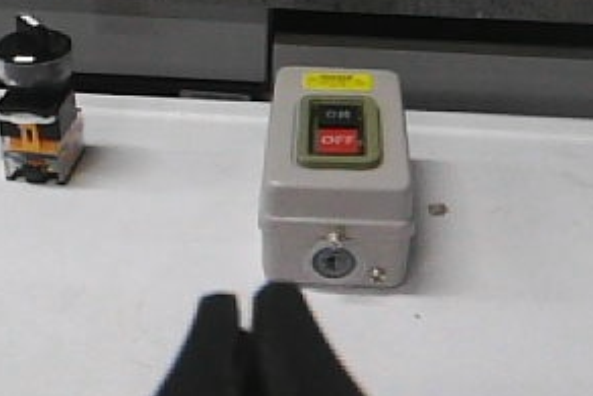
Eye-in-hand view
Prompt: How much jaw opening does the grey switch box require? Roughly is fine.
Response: 6 centimeters

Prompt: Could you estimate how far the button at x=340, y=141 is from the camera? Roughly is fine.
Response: 40 centimeters

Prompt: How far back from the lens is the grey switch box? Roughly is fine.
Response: 38 centimeters

